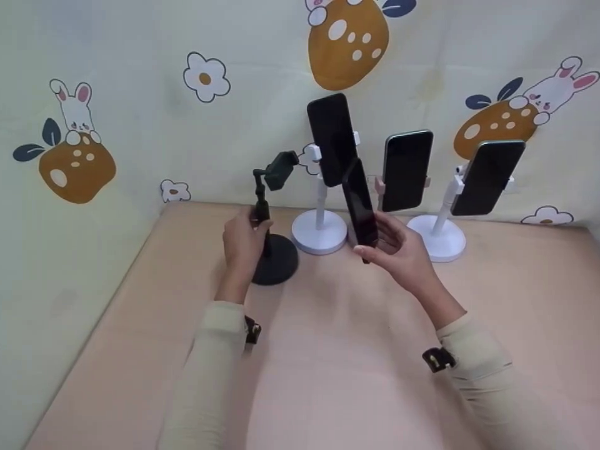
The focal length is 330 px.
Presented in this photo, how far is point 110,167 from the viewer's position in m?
0.59

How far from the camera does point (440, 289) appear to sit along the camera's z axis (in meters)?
0.44

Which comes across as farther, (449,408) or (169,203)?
(169,203)

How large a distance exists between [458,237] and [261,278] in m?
0.44

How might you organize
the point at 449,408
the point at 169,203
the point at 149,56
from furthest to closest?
1. the point at 169,203
2. the point at 149,56
3. the point at 449,408

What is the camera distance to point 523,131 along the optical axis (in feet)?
1.92

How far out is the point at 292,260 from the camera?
698mm

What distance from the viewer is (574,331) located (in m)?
0.58

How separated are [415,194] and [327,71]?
0.822 ft

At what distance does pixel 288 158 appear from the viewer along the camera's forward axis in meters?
0.53

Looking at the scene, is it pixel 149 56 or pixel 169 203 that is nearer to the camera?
pixel 149 56

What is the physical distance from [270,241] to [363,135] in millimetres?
302

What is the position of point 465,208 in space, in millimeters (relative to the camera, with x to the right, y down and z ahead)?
(282, -28, 569)

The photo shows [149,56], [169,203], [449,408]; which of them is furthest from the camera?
[169,203]

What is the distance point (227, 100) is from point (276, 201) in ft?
0.92

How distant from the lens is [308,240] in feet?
2.36

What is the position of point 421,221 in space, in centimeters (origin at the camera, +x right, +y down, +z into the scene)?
(27.7, -0.7, 75.8)

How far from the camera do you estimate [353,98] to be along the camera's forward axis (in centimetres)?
54.5

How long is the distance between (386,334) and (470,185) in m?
0.29

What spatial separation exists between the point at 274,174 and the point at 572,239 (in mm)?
696

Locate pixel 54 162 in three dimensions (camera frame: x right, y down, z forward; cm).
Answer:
(-37.8, -9.5, 48.6)

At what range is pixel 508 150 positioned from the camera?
497 mm
